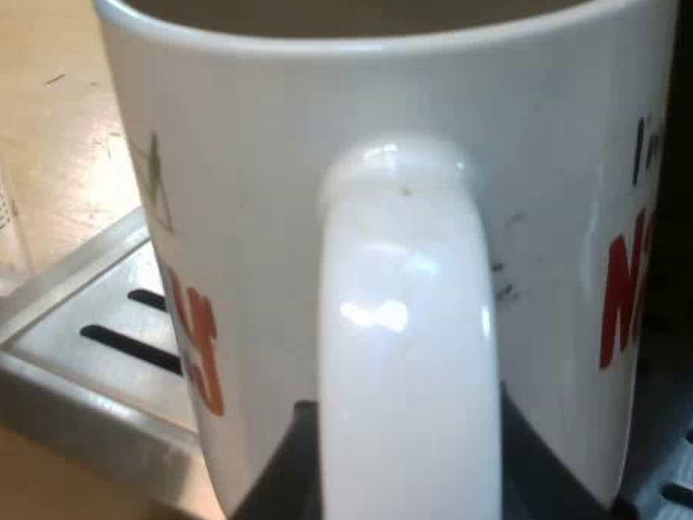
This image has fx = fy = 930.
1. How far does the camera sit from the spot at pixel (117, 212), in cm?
37.2 centimetres or so.
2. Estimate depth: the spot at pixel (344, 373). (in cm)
Around 8.3 centimetres.
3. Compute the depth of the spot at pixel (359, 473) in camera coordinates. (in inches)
Close to 3.2 inches.
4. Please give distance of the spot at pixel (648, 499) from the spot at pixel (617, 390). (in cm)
I'd say 2.9 centimetres.
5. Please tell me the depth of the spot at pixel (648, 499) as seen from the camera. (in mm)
Maybe 171 millimetres.
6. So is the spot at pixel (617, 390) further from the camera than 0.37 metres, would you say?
No
